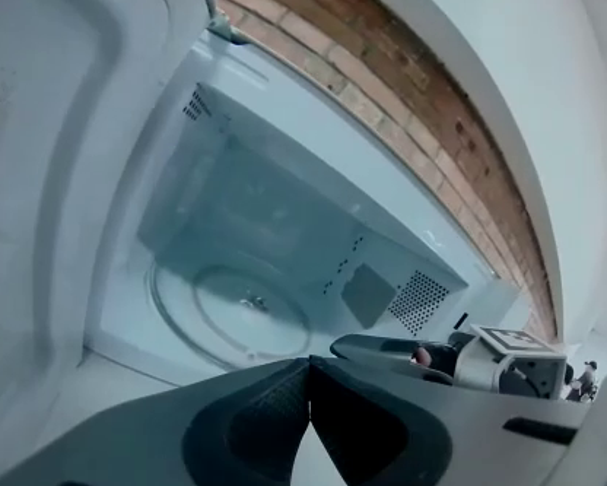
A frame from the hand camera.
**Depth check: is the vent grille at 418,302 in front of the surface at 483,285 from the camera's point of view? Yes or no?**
No.

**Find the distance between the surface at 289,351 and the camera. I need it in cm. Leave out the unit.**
25.6

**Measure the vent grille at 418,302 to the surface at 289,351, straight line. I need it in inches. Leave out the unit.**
6.6

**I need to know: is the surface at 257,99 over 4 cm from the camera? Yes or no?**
Yes.

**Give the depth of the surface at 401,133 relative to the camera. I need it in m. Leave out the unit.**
0.461

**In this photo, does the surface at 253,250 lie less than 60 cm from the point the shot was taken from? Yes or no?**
Yes.

